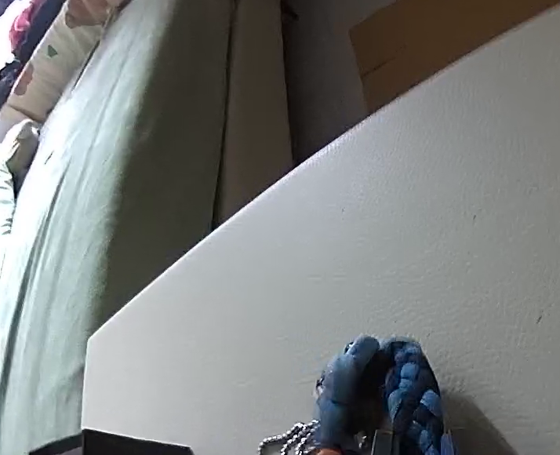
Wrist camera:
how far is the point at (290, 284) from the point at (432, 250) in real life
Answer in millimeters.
About 70 mm.

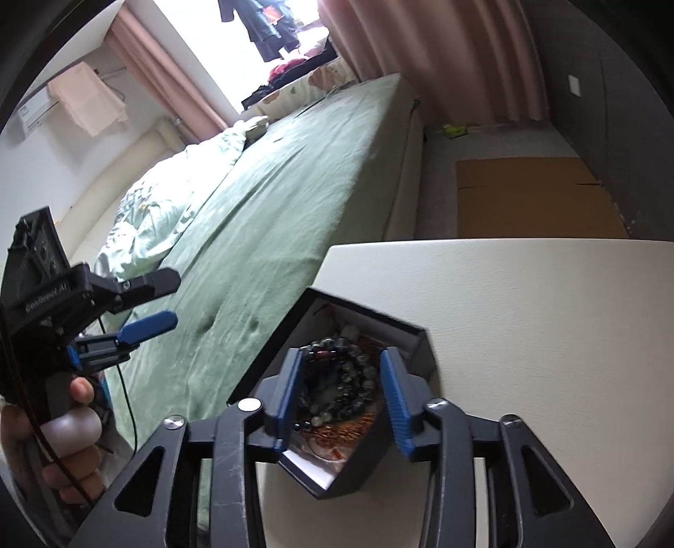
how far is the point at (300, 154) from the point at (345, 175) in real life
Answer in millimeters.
About 291 mm.

